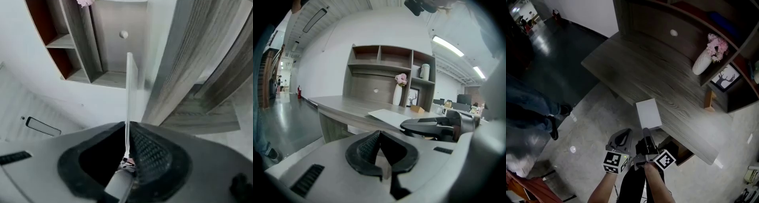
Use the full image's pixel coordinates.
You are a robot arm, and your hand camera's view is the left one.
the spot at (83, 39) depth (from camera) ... 20 inches.
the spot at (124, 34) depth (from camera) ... 20 inches.
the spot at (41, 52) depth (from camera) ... 29 inches.
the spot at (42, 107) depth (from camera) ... 92 inches.
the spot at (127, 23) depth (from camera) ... 17 inches.
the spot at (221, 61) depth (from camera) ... 15 inches.
